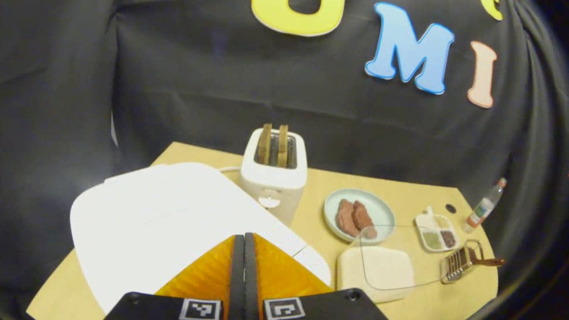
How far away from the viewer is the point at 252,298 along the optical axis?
0.078m

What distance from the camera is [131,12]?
0.506 meters

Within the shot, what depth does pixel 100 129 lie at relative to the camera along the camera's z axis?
643 millimetres

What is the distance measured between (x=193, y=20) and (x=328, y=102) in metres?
0.571

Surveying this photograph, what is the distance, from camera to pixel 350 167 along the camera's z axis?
913 mm

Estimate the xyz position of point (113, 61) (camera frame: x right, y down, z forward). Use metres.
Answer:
(-0.633, -0.420, 0.585)

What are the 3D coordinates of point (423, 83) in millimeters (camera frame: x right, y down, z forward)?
(544, -297, 680)

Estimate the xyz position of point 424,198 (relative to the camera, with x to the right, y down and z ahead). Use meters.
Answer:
(0.549, 0.180, 0.735)

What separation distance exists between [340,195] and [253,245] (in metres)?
0.590

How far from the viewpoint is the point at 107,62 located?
22.03 inches

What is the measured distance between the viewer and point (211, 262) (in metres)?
0.106

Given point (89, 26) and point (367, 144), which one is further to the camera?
point (367, 144)

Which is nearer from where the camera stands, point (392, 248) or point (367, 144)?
point (392, 248)

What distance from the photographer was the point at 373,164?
0.904 meters

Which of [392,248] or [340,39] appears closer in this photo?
[392,248]

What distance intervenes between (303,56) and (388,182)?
1.991ft

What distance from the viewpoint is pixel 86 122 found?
56.8 centimetres

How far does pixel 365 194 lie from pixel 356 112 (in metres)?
0.326

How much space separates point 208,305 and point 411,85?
2.900 ft

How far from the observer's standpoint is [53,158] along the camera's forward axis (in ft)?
1.520

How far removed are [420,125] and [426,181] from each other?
1.187 ft
